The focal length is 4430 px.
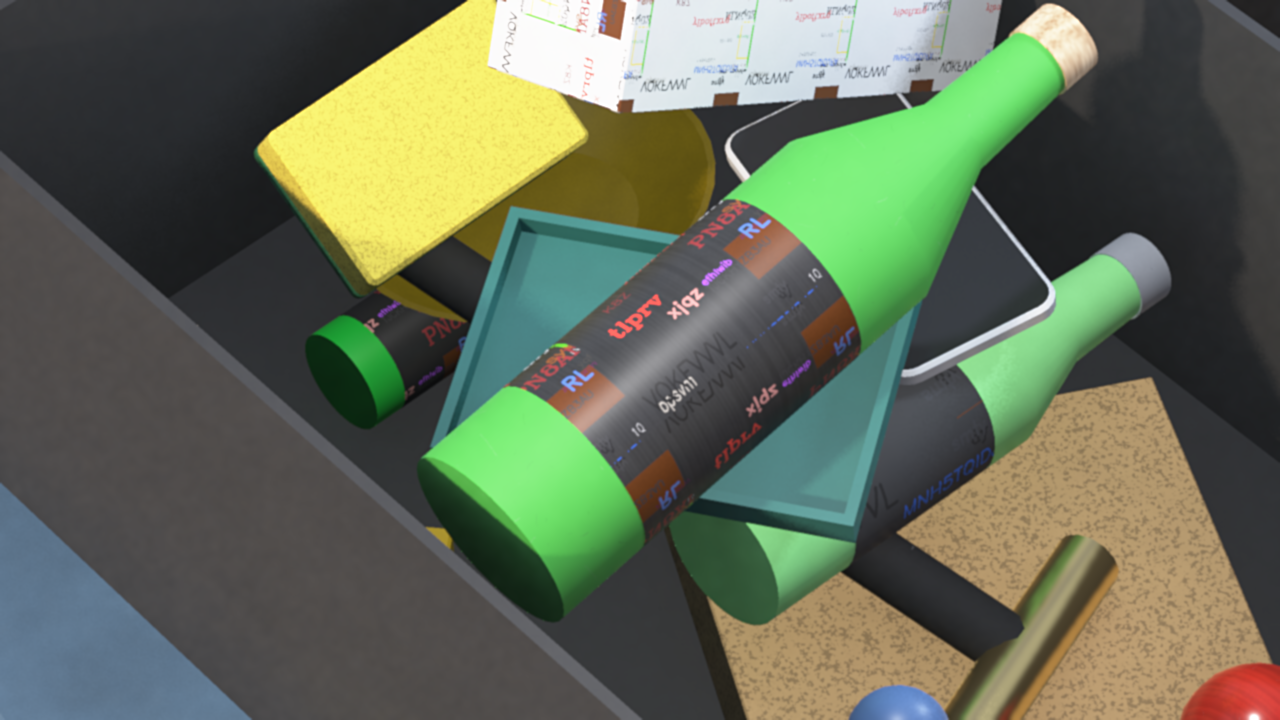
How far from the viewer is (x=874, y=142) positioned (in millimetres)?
1614

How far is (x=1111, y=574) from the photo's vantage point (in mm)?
1716

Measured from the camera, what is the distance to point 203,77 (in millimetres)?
1805

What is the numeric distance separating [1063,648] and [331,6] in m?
0.41

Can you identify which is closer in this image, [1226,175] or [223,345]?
[1226,175]

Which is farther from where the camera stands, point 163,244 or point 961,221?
point 163,244

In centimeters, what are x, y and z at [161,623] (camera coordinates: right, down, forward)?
(-19.1, 10.5, 176.4)

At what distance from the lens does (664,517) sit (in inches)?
61.97

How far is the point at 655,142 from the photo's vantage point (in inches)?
72.78

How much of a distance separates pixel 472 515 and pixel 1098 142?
370 mm

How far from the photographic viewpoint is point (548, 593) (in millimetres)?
1561

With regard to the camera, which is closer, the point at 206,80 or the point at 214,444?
the point at 214,444

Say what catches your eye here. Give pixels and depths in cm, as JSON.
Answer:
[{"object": "sponge", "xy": [415, 149], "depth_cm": 169.4}]

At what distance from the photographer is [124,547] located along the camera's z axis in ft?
5.74

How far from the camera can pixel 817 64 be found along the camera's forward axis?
1693mm

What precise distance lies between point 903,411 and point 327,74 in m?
0.33

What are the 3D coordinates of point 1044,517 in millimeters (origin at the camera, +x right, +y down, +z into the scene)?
(161, 63, 1757)

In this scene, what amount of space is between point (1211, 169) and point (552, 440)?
1.134ft
